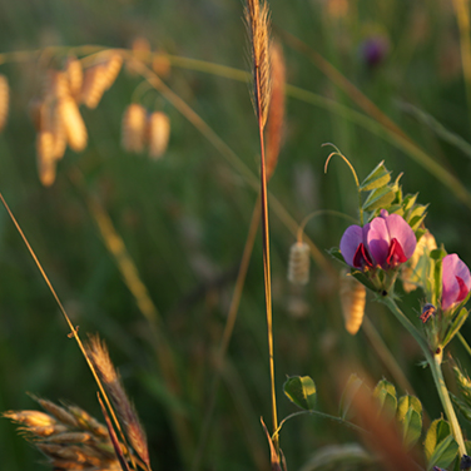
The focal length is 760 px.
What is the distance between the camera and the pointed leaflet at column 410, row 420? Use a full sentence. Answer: The camera is separated from the pointed leaflet at column 410, row 420 by 7 inches.
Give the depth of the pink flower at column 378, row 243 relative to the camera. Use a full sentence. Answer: The camera is separated from the pink flower at column 378, row 243 by 7 inches.
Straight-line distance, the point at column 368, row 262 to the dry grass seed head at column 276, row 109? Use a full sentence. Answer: Between the point at column 368, row 262 and the dry grass seed head at column 276, row 109, the distance is 5 inches.
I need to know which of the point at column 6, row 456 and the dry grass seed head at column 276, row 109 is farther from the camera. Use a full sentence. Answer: Of the point at column 6, row 456 and the dry grass seed head at column 276, row 109, the one with the larger depth is the point at column 6, row 456.
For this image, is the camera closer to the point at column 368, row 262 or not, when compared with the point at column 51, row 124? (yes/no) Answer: Yes
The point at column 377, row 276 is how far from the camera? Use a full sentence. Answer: The camera sees the point at column 377, row 276 at a depth of 7 inches.
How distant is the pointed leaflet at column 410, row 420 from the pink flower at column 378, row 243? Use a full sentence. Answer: Taking depth into account, the pink flower at column 378, row 243 and the pointed leaflet at column 410, row 420 are 2 inches apart.
